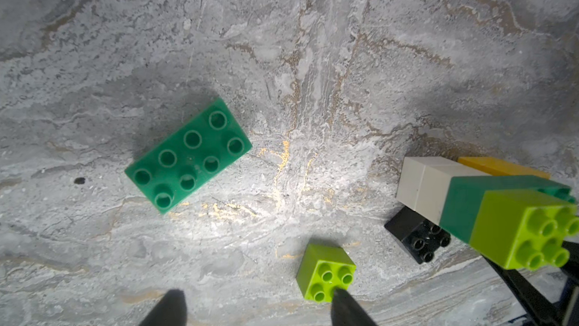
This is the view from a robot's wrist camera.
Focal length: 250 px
Which is at a greater distance from the camera, the lime brick near [327, 272] or the table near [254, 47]?
Options: the table | the lime brick

the lime brick

Need to know how long the long green brick near [188, 155] is before moving on.
Options: 6 cm | 4 cm

6 cm

Looking at the long green brick near [188, 155], how wide is it?
Options: 2 cm | 3 cm

3 cm

How much distance separates the camera from the long green brick near [188, 155]?
Options: 30 cm | 14 cm

14 cm

distance camera the half-built giraffe
Options: 10 cm | 14 cm

14 cm

Tell which is farther away: the counter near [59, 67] or the black brick near [418, 236].
Options: the counter | the black brick

the black brick

